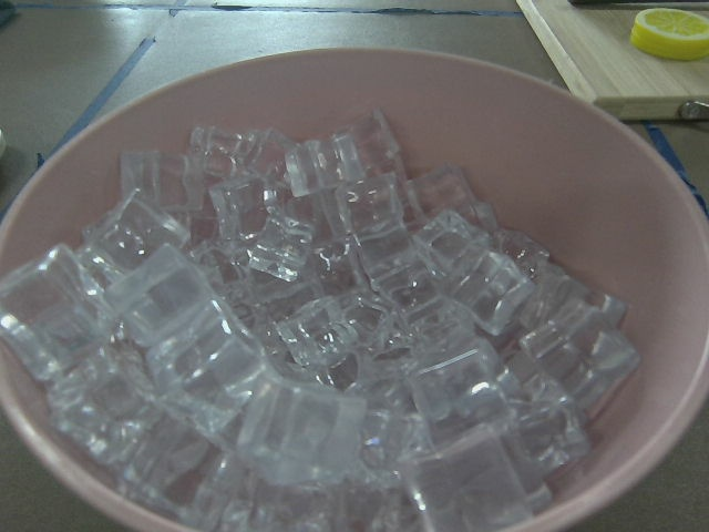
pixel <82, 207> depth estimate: 0.174 m
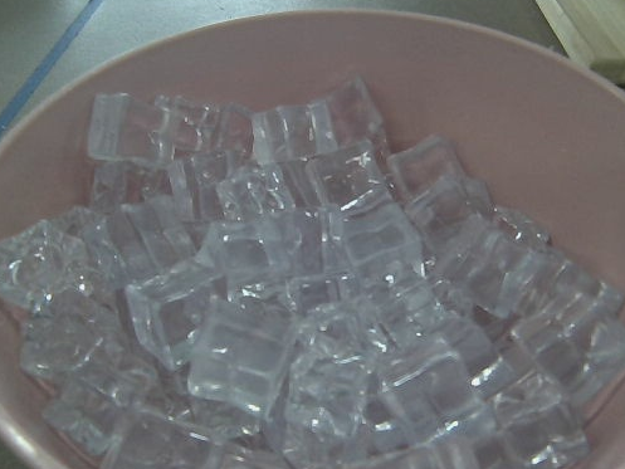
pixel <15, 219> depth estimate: 0.173 m
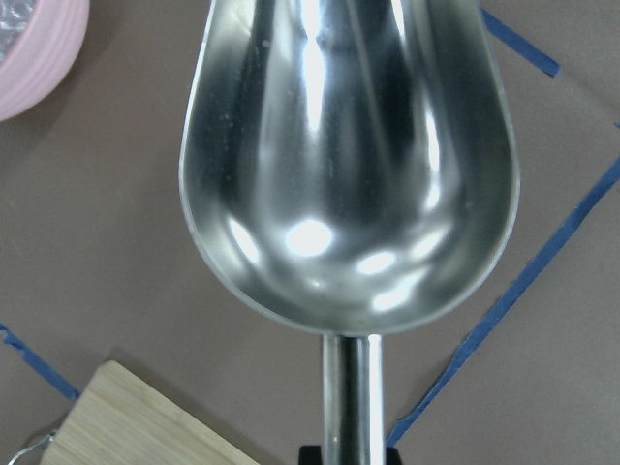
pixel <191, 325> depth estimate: 0.327 m
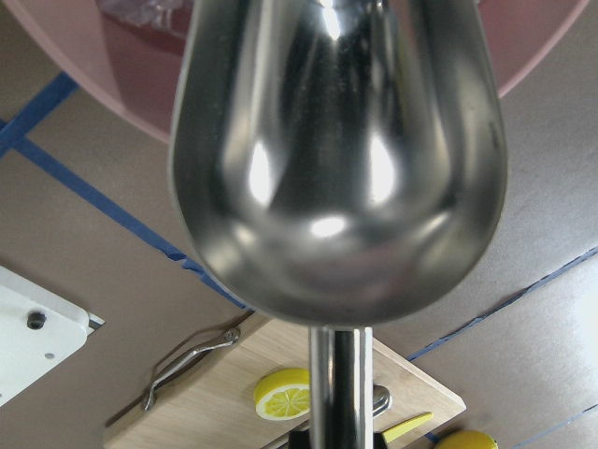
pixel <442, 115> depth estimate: 0.115 m
